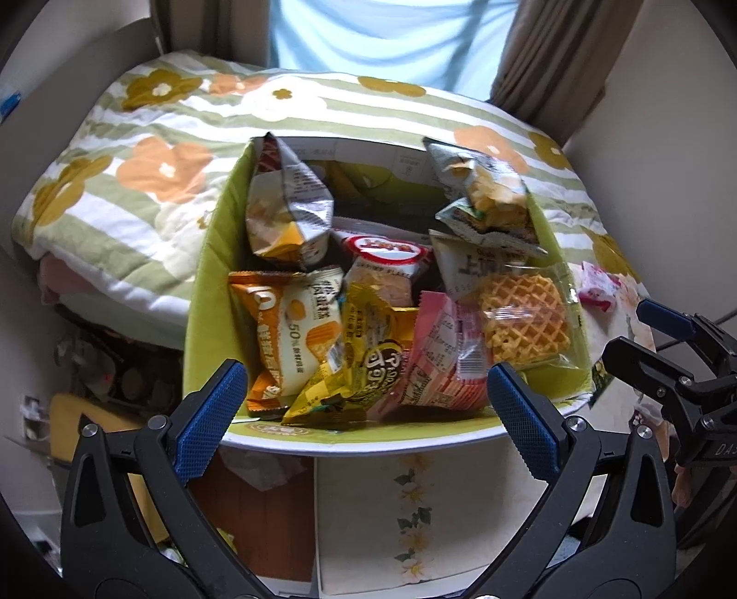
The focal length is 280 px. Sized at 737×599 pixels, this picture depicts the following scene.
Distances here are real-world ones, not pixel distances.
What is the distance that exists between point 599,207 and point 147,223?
1.60 metres

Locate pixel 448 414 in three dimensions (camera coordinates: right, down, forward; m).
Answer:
(0.077, 0.128, 0.245)

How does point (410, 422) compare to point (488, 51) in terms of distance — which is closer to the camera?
point (410, 422)

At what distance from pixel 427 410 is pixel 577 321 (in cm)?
16.9

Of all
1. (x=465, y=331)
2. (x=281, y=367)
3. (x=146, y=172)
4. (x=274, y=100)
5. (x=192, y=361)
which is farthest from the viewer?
(x=274, y=100)

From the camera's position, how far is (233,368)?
0.314 ft

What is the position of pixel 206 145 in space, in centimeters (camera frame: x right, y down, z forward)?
(-44.2, -36.7, 61.9)

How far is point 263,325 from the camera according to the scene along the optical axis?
198 mm

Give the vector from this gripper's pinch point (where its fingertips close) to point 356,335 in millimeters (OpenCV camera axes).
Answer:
(-9, 7, 86)

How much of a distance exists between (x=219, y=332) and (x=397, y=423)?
0.555 feet

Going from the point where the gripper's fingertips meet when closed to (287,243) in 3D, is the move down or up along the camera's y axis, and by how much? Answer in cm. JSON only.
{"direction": "up", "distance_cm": 6.2}

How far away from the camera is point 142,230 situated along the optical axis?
434mm

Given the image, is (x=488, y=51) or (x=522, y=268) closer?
(x=522, y=268)

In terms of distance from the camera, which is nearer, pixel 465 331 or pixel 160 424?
pixel 160 424

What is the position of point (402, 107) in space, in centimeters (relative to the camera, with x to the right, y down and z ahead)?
(11.9, -59.9, 85.0)

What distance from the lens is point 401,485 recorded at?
0.23 meters

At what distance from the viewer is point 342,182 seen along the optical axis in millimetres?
292

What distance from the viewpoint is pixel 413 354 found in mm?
209

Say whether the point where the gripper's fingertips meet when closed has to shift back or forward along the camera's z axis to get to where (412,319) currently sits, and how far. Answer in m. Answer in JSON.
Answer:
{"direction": "forward", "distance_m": 0.078}

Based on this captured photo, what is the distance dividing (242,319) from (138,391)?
0.85 meters

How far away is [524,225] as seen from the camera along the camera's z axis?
0.717 feet

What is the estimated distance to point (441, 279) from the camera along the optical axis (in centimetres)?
26.3

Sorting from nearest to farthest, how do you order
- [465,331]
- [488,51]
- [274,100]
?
[465,331] < [274,100] < [488,51]

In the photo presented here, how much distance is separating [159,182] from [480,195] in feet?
2.18

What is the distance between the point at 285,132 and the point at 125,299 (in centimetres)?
59.4

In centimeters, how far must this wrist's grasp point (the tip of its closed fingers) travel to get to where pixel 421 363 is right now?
9.4

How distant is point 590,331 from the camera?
358mm
